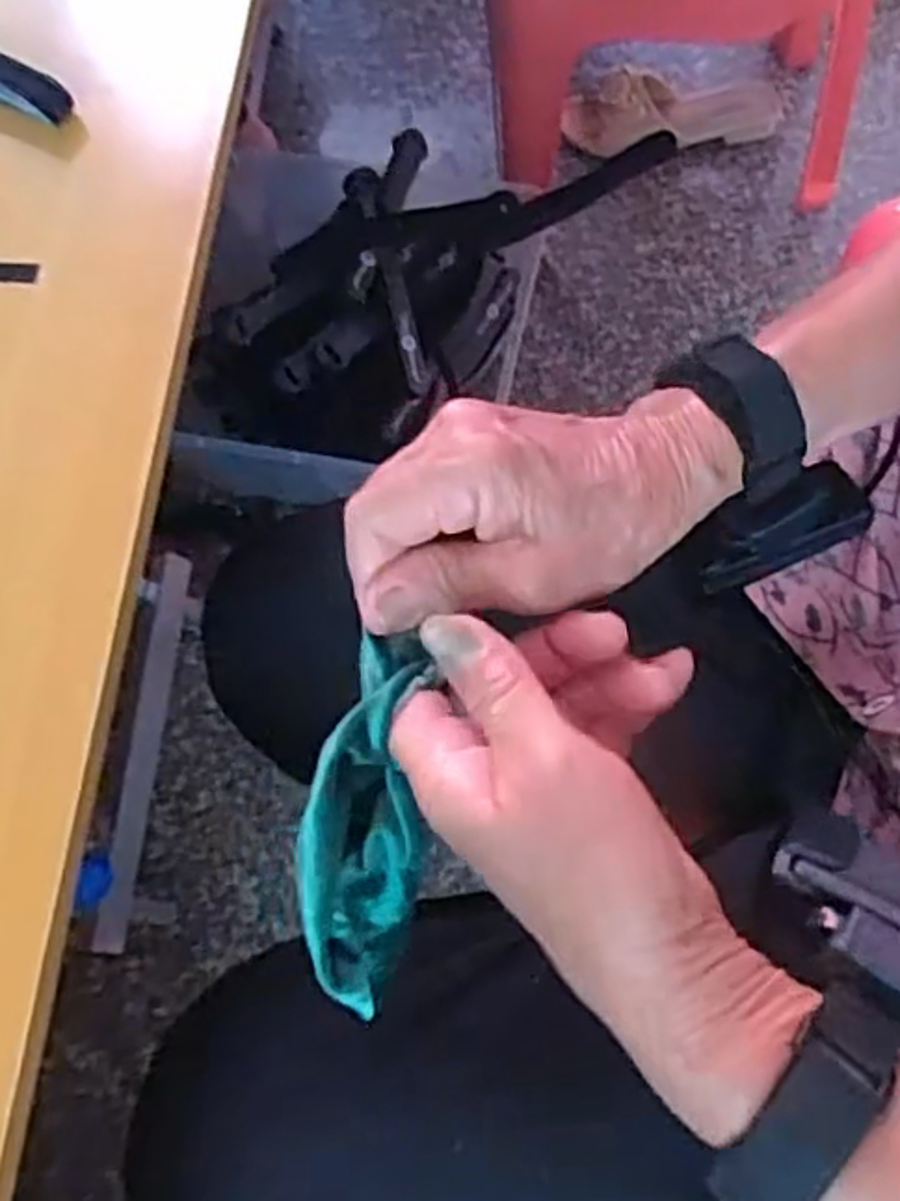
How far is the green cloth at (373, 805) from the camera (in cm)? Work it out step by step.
Endpoints: (408, 635), (336, 1004)
Real size ~ 12.2 cm
Apparent size = sqrt((408 - 336)**2 + (1004 - 635)**2) = 376 px
Focal length ~ 1070 px
Depth = focal length * real size / apparent size = 1070 * 12.2 / 376 = 34.7 cm
